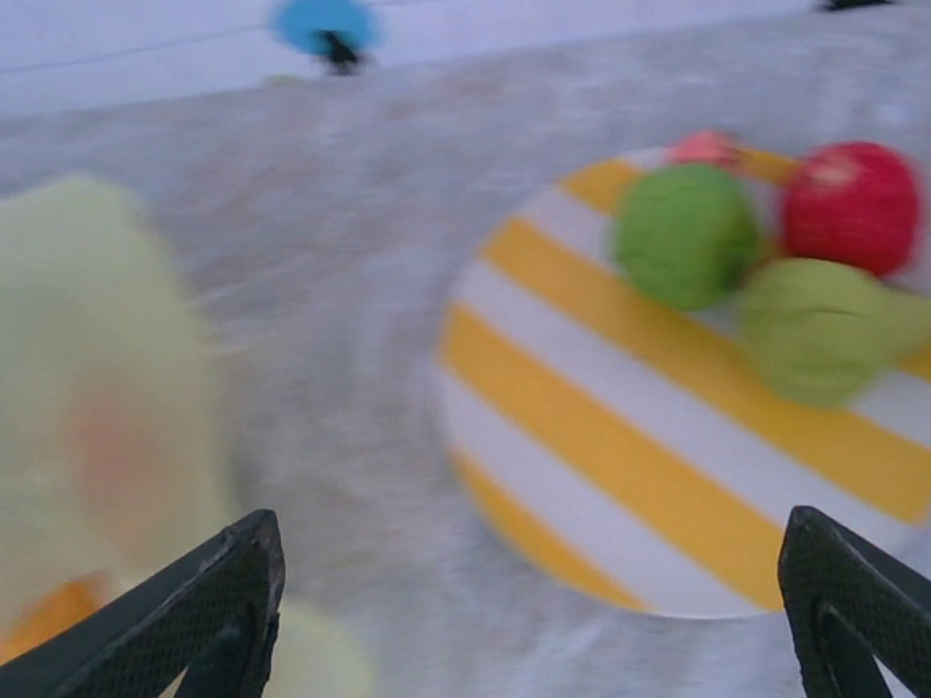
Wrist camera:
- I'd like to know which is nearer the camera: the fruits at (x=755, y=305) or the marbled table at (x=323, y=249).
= fruits
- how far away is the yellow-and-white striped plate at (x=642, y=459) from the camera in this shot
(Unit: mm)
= 299
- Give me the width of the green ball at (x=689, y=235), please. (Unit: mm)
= 67
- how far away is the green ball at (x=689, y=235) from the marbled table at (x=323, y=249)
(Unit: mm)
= 251
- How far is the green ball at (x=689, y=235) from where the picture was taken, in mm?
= 277
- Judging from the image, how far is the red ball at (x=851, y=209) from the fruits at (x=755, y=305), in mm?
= 57
